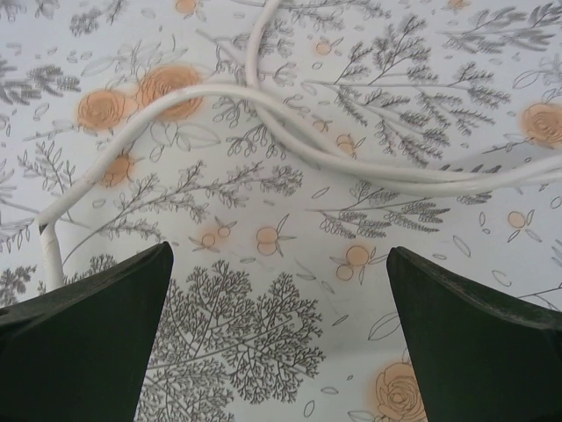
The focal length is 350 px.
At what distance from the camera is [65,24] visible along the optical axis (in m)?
0.216

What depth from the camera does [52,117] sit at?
198mm

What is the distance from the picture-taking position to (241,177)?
0.190 metres

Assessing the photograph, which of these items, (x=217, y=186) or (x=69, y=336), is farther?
(x=217, y=186)

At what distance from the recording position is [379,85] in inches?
8.18

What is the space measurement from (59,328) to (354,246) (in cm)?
13.6

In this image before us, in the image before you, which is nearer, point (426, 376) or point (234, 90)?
point (426, 376)

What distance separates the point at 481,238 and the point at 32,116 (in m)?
0.260

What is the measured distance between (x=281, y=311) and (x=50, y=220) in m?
0.131

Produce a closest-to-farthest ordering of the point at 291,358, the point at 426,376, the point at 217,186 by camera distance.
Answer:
1. the point at 426,376
2. the point at 291,358
3. the point at 217,186

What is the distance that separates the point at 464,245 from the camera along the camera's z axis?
0.181 metres

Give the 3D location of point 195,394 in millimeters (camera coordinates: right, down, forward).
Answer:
(-41, 86, 159)

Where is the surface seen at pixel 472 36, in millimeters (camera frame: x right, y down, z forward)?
(122, -111, 219)

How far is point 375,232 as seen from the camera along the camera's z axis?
0.598 ft

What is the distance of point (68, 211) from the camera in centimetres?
18.3

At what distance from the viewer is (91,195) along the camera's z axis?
18.5 cm

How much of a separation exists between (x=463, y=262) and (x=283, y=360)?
105mm
